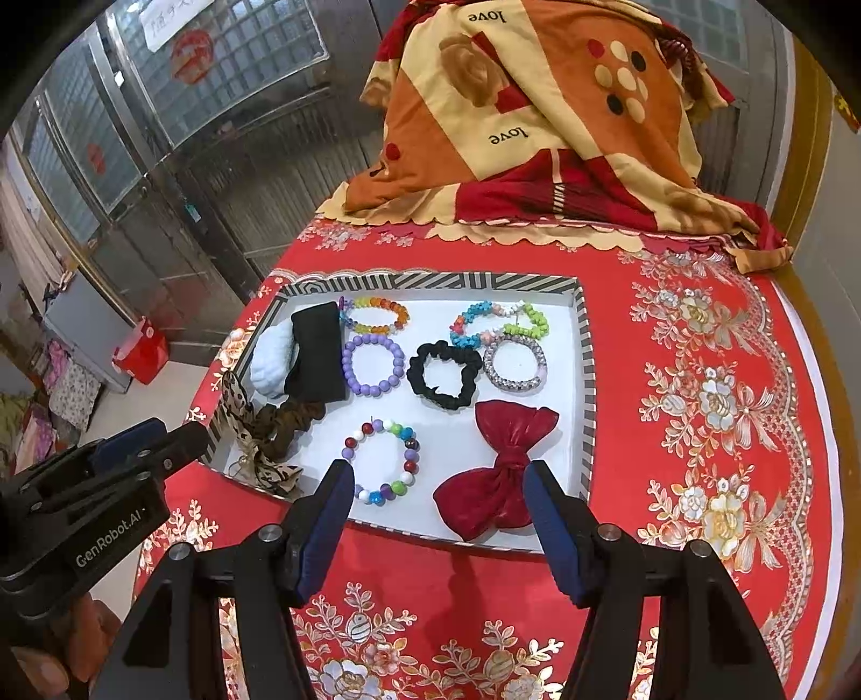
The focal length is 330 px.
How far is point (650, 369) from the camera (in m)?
0.252
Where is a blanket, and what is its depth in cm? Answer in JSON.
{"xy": [542, 112], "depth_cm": 34.1}
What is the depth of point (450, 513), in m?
0.210
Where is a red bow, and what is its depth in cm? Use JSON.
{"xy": [477, 499], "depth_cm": 20.8}
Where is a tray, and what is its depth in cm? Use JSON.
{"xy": [435, 297], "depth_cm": 33.1}
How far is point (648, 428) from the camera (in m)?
0.226
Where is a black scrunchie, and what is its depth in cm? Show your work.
Pixel: (464, 356)
Edge pixels: (409, 365), (475, 383)
Apparent size = √((475 - 409)² + (383 - 365)²) = 68 px
Real size ≈ 6.0 cm
Distance from the camera = focal length · real size / apparent size = 330 · 6.0 / 68 = 29.1 cm
